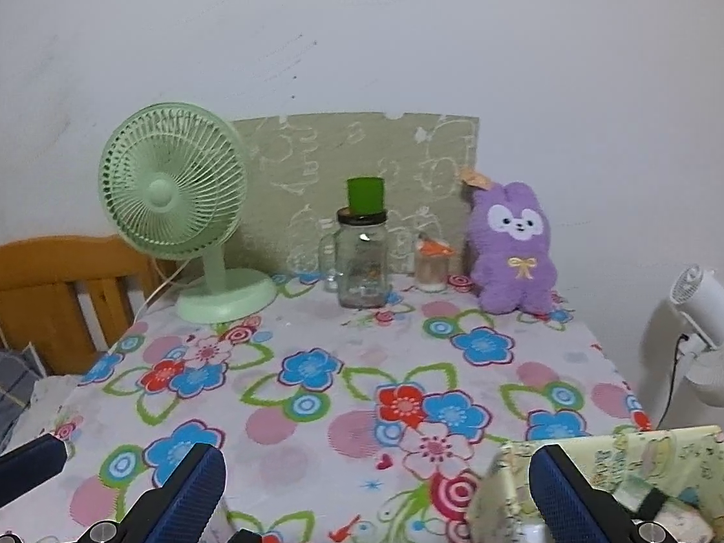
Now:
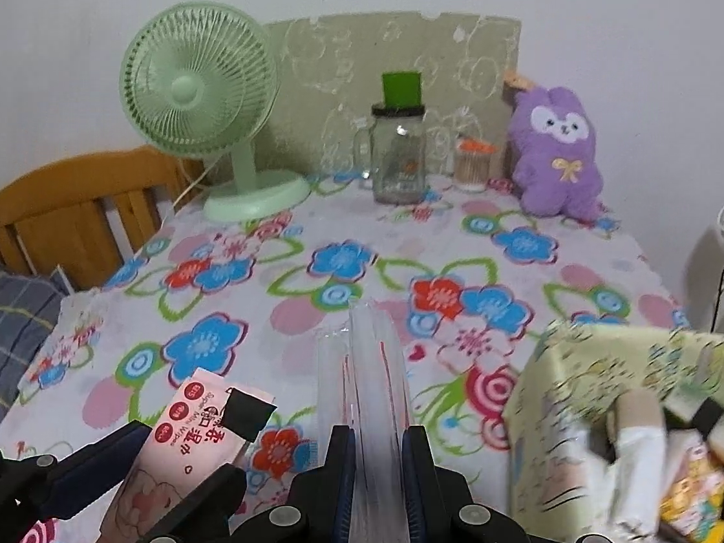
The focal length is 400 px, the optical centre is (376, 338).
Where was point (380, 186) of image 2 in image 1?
[344, 290]
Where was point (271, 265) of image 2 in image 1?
[243, 372]
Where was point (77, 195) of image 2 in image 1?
[50, 275]
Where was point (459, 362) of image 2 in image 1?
[424, 469]
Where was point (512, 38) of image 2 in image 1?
[471, 136]
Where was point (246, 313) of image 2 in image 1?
[222, 421]
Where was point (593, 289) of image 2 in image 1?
[548, 385]
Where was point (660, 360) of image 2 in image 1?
[606, 461]
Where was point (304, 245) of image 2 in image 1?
[274, 352]
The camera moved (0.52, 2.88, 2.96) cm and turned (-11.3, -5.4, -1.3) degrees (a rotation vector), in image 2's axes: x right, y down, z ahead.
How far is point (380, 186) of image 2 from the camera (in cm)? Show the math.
In image 1: (344, 290)
Lens distortion: too large to triangulate
Depth by eye ≈ 52.3 cm
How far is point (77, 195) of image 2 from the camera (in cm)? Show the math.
In image 1: (50, 275)
Lens distortion: too large to triangulate
Depth by eye ≈ 66.4 cm
